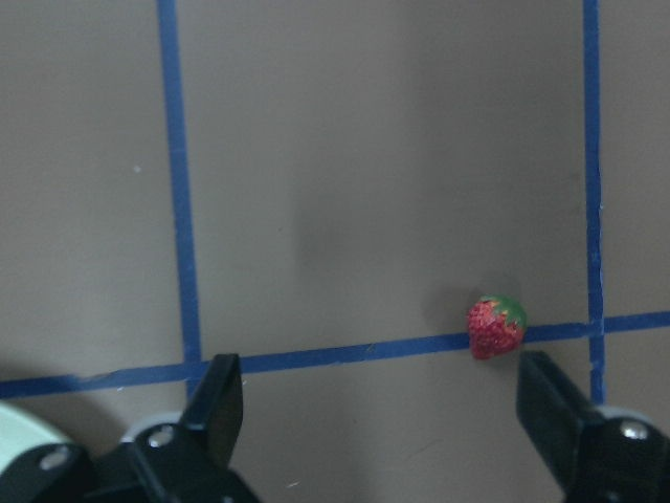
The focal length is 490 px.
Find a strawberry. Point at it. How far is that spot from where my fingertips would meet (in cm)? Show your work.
Where the fingertips would meet: pixel (378, 369), depth ≈ 15.9 cm
Strawberry: pixel (496, 320), depth ≈ 26.1 cm
Ahead = object depth − fingertip depth = 26.1 − 15.9 = 10.2 cm
Right of the fingertips ≈ 7.0 cm
Down from the fingertips ≈ -0.1 cm
Total distance = √(ahead² + right² + down²) = √(10.2² + 7.0² + (-0.1)²) = 12.4 cm
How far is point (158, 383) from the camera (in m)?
0.270
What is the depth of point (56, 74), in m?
0.254
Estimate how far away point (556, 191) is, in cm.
28.6
